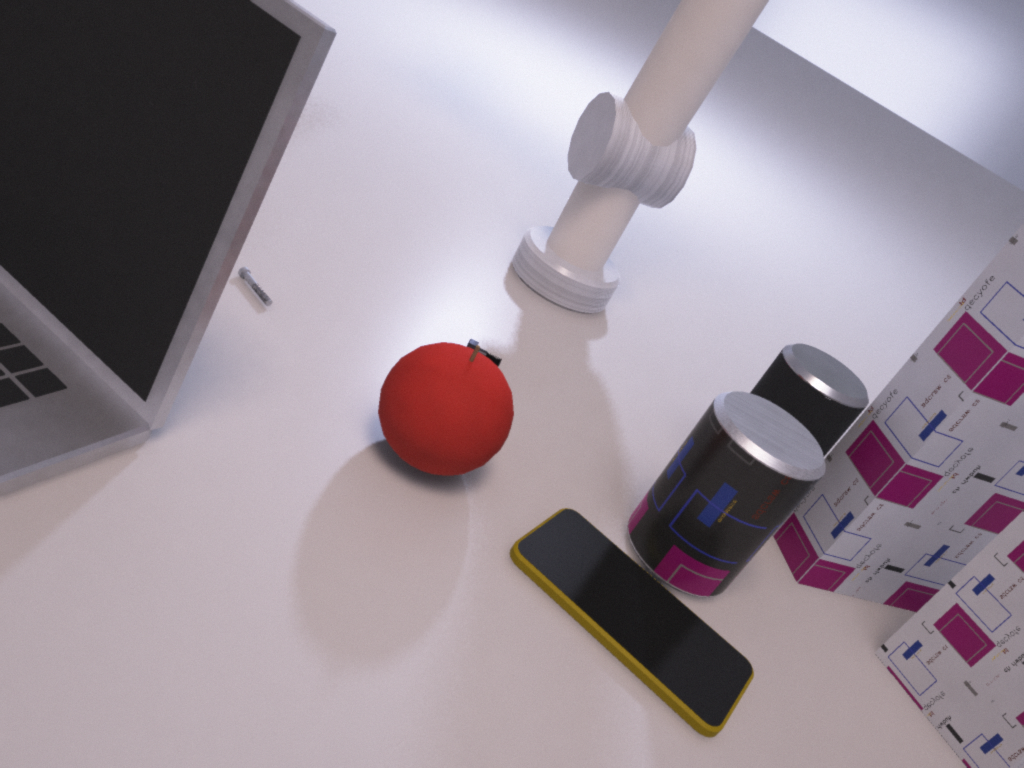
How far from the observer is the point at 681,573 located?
0.509 metres

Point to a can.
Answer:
(724, 493)

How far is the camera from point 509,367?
0.644 m

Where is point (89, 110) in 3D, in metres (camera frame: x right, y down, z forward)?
(-0.201, -0.130, 0.407)

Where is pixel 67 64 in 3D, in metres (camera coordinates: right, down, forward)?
(-0.212, -0.153, 0.409)

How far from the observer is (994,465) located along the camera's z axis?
53.7 cm

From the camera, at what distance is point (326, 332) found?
22.60 inches

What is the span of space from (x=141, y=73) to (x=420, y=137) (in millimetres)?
592

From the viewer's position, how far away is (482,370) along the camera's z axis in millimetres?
479

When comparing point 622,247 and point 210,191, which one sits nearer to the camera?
point 210,191

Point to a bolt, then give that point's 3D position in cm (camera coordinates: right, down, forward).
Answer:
(254, 285), at (-17.2, -6.6, 57.1)

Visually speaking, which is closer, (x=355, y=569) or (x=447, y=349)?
(x=355, y=569)

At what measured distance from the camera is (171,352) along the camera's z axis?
408 millimetres

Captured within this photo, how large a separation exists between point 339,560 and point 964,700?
1.247 feet

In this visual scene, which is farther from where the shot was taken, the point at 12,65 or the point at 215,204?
the point at 12,65

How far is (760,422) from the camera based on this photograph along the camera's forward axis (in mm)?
493

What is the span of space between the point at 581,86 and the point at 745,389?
93.9 cm

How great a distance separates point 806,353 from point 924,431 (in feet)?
0.310

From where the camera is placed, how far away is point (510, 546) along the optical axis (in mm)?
485
